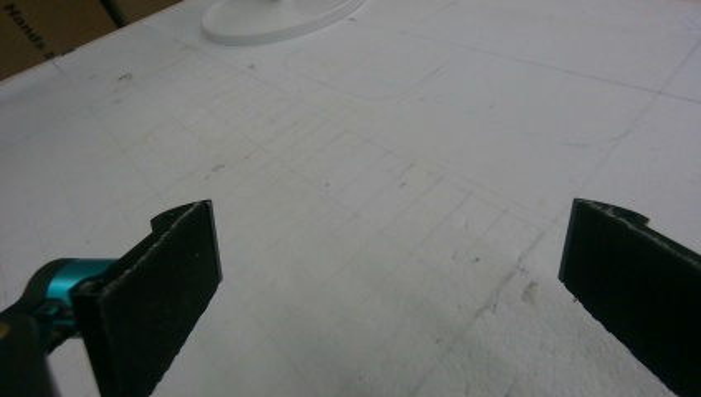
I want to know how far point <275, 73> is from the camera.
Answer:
12.8 in
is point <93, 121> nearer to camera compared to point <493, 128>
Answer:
No
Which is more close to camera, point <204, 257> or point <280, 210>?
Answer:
Point <204, 257>
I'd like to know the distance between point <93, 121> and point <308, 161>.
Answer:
9.4 in
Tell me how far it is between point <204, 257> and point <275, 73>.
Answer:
10.7 in
